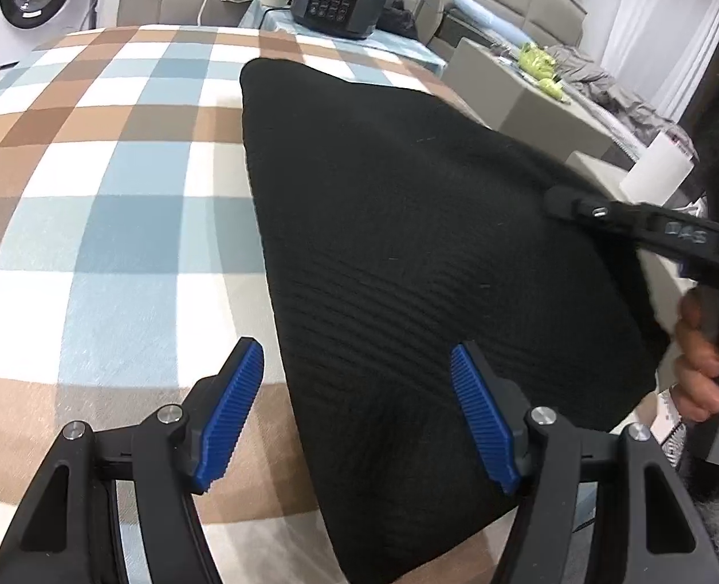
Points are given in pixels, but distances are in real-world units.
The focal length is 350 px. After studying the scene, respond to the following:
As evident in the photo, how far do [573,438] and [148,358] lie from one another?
0.613 ft

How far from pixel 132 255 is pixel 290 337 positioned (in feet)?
0.436

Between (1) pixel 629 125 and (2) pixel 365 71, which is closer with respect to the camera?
(2) pixel 365 71

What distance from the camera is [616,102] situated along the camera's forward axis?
1737mm

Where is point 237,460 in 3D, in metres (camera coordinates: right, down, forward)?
(-0.058, 0.084, 0.151)

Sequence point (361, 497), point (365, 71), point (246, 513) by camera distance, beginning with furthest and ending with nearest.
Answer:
point (365, 71) → point (246, 513) → point (361, 497)

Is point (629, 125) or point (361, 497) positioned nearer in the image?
point (361, 497)

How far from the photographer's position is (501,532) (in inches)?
6.41

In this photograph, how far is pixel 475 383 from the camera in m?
0.093

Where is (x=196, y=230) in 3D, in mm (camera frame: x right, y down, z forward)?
(-110, -40, 218)

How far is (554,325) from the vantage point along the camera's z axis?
0.562 feet

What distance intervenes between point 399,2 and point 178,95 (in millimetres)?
1452

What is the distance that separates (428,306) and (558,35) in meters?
4.235

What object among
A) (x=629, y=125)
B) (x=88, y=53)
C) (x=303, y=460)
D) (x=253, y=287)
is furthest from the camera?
(x=629, y=125)

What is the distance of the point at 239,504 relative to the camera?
13.8 cm

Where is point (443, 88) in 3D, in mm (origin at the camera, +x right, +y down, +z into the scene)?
(156, -367, 553)

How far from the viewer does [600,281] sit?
0.189 metres

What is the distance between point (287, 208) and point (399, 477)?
13.0cm

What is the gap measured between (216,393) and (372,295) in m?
0.079

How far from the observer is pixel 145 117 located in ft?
0.862

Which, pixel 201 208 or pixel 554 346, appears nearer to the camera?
pixel 554 346

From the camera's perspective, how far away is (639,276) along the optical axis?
18.1 cm

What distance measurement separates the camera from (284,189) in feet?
0.564
